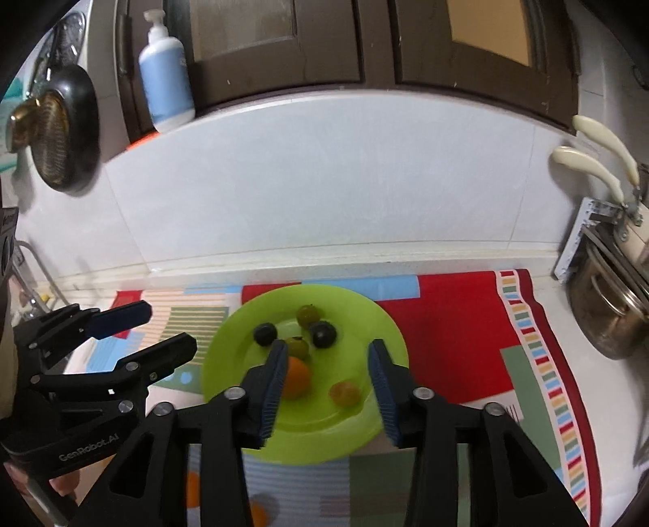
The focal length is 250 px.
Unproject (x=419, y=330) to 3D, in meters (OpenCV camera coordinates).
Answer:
(0.105, 0.060, 0.273)

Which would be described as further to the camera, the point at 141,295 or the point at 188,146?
the point at 141,295

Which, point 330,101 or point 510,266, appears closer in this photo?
point 330,101

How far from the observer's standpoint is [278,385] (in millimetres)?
88

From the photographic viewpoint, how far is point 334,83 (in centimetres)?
23.5

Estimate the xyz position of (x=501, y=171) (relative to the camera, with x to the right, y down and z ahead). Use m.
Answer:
(0.214, -0.133, 0.233)

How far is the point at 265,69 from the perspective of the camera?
21.9 cm

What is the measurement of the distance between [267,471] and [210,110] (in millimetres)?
412

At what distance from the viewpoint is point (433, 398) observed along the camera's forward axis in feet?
0.218

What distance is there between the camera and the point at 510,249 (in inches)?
11.91

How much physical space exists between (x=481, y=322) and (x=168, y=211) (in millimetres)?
433

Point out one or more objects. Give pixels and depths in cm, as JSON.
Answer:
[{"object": "yellowish fruit", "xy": [345, 393], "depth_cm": 20.7}, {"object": "plate", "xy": [345, 430], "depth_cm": 18.7}]

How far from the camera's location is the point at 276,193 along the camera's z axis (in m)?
0.270

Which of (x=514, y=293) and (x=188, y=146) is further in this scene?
(x=514, y=293)

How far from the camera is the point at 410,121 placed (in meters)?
0.210

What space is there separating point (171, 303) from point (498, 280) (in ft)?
1.617

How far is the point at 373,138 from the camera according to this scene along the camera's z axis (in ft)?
0.741

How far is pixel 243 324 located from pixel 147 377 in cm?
20.2
